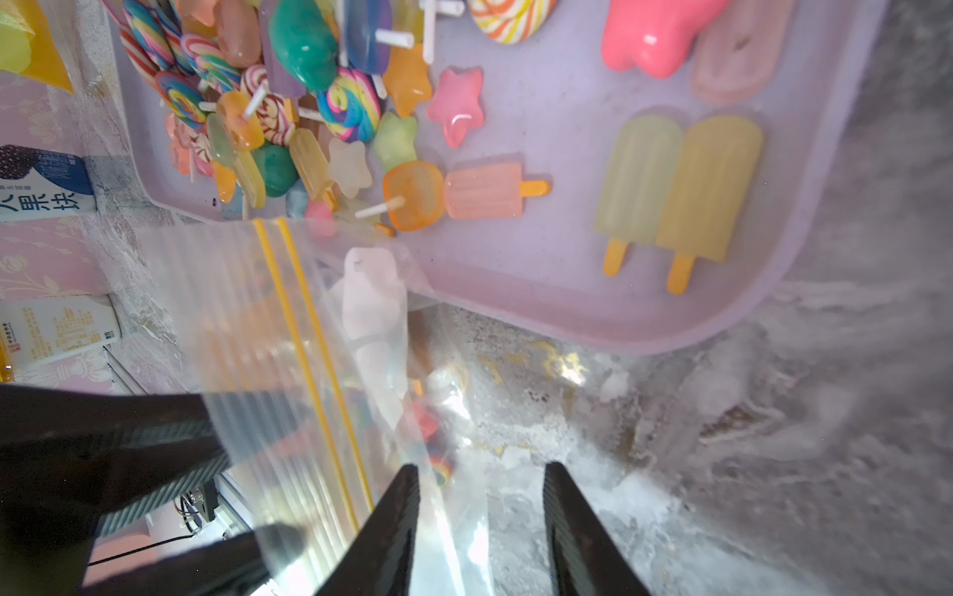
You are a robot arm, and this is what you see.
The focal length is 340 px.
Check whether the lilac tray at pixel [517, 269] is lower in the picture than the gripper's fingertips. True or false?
False
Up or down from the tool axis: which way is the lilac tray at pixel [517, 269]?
Up
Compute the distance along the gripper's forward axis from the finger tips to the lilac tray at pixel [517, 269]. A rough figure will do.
4 centimeters
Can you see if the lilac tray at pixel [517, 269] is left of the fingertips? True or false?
False
